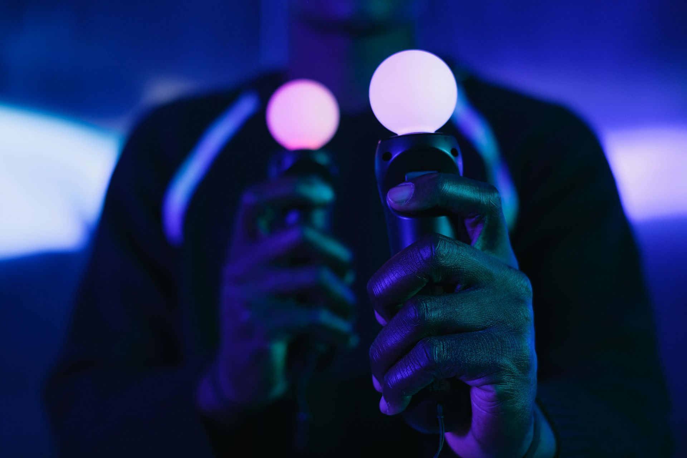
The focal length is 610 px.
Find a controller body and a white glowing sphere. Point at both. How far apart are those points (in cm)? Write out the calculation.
Controller body: at (407, 231), depth ≈ 30.9 cm
White glowing sphere: at (413, 92), depth ≈ 32.3 cm
Difference in the image plane ≈ 7.4 cm
Depth difference = 32.3 - 30.9 = 1.4 cm
Total distance = √(difference in the image plane² + depth difference²) = √(7.4² + 1.4²) = 7.5 cm
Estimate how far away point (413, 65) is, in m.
0.326
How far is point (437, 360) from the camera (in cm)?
29.6
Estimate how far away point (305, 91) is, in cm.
43.9
